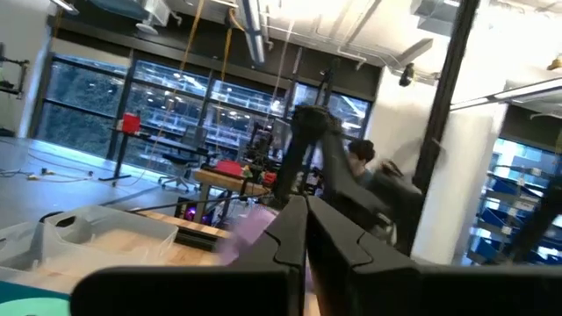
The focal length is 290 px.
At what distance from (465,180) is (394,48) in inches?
81.78

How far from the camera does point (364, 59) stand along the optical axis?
4.523 m

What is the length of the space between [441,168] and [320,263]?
4.124 metres

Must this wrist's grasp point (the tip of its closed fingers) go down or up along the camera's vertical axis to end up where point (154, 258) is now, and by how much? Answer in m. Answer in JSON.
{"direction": "down", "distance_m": 0.151}

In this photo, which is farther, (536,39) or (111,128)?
(111,128)

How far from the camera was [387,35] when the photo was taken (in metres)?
3.847

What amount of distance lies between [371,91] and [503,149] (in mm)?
2253

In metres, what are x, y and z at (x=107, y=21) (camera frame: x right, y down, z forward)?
(-2.873, -2.284, 4.617)

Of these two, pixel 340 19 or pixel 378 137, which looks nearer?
pixel 340 19

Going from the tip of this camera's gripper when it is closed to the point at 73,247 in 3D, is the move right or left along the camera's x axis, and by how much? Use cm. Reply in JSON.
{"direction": "left", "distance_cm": 35.8}

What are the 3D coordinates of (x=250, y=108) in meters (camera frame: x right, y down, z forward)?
(-0.536, -0.872, 4.754)

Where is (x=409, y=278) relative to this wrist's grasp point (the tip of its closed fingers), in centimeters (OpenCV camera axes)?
(0.7, -0.3, -7.2)

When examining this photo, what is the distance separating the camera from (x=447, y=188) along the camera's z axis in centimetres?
366.4

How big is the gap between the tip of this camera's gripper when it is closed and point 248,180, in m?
1.979

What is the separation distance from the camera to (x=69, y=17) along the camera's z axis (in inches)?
181.03

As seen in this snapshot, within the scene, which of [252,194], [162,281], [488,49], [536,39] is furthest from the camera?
[488,49]

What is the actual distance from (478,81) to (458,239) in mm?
2049

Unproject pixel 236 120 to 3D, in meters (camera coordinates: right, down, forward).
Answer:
(-0.771, -0.668, 4.760)

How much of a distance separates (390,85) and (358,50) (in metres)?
0.772

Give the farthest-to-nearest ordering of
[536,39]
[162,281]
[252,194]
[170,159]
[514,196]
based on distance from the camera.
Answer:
[170,159], [514,196], [536,39], [252,194], [162,281]

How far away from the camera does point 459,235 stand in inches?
145.16

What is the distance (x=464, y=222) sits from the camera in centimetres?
367.5

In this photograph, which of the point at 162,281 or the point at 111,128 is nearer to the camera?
the point at 162,281

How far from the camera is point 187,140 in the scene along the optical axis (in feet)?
15.348

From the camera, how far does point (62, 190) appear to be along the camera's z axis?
3.139 metres

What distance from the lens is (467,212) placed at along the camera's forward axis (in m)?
3.664

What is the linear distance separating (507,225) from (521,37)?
2305 millimetres
